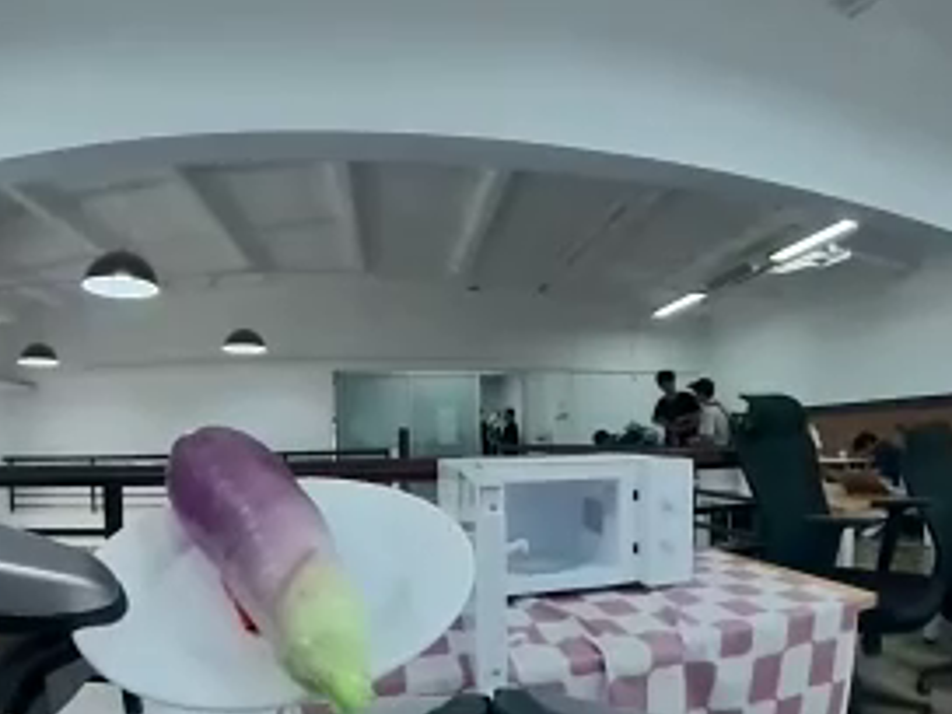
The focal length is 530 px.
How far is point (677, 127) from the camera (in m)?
1.98
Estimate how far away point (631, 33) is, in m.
1.95
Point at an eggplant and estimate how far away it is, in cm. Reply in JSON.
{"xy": [236, 498], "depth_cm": 17.6}
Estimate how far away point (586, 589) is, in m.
1.00
